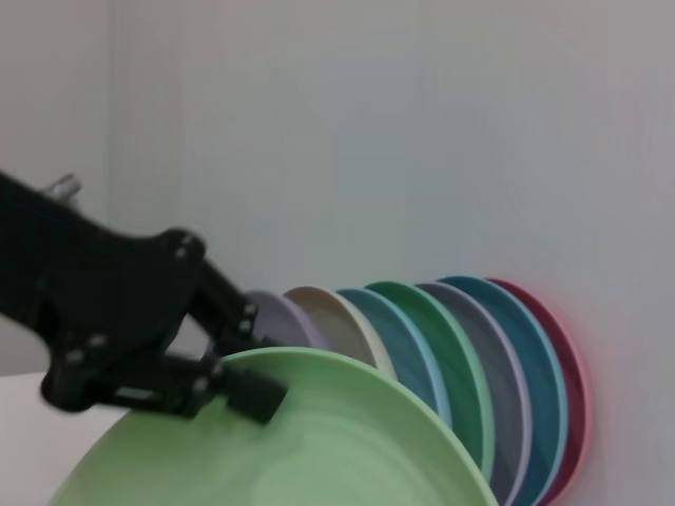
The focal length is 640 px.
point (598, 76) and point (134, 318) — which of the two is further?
point (598, 76)

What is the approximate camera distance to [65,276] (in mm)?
255

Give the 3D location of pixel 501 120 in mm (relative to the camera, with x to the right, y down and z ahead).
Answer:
(132, -113, 541)

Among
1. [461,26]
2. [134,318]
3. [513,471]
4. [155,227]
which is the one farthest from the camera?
[155,227]

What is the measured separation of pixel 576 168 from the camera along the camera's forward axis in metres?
0.483

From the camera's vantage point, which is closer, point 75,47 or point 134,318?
point 134,318

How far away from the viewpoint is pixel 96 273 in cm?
25.9

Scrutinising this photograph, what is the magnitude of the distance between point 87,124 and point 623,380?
1.196 meters

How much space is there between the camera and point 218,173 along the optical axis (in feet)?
3.249

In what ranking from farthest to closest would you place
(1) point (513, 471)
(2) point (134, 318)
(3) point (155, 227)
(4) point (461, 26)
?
(3) point (155, 227)
(4) point (461, 26)
(1) point (513, 471)
(2) point (134, 318)

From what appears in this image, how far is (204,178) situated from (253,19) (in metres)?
0.271

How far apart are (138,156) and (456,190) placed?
87.3 centimetres

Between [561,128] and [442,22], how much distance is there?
6.89 inches

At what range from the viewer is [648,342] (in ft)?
1.450

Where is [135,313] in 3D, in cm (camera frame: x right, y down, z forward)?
(-8.5, 2.4, 26.1)

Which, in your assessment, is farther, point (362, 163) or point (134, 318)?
point (362, 163)

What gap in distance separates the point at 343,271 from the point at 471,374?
0.348 metres

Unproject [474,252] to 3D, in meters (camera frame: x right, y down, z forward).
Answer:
(0.115, -0.002, 0.569)

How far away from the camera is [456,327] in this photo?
417 millimetres

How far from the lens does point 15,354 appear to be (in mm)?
1248

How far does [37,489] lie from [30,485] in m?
0.011

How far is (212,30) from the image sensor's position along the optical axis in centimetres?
98.4

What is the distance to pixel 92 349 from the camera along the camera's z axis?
25.2 centimetres
